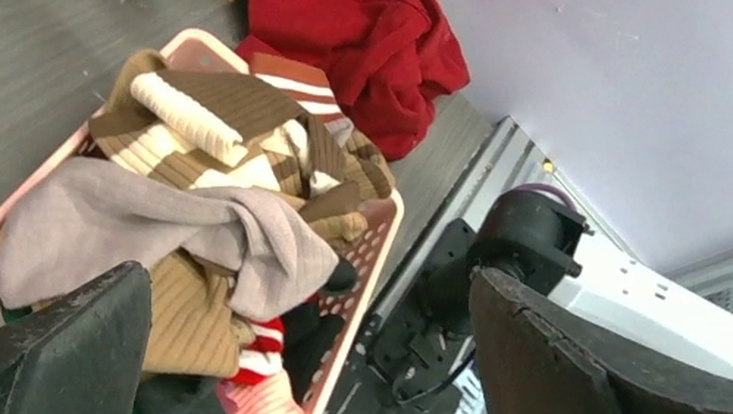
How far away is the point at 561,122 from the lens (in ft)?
2.540

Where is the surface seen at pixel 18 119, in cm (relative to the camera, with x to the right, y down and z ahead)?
(-24.1, -6.0, 42.0)

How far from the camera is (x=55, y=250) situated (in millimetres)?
301

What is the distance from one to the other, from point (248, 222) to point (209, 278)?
4.3cm

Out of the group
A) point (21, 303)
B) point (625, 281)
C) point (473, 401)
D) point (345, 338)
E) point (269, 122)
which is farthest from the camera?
point (473, 401)

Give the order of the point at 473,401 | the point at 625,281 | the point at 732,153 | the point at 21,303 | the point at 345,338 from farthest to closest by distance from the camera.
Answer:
1. the point at 732,153
2. the point at 473,401
3. the point at 625,281
4. the point at 345,338
5. the point at 21,303

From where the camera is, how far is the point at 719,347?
1.484 feet

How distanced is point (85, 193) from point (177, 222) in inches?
1.84

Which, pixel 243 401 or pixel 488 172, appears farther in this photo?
pixel 488 172

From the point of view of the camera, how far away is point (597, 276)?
467 millimetres

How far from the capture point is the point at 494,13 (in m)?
0.733

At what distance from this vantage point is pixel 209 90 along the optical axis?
361 millimetres

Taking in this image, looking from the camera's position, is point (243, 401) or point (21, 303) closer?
point (21, 303)

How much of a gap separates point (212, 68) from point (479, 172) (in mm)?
367

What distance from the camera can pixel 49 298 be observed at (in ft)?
0.959

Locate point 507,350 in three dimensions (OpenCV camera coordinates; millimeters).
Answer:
(26, 27, 121)

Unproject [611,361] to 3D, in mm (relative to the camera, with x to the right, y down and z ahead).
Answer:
(33, 21, 88)

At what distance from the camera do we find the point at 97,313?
4.30 inches

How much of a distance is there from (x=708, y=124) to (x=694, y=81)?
52 millimetres

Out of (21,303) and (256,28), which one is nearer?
(21,303)

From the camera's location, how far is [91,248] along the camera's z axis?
30.5cm

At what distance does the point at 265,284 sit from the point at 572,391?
0.849ft

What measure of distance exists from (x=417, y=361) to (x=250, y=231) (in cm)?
26.1
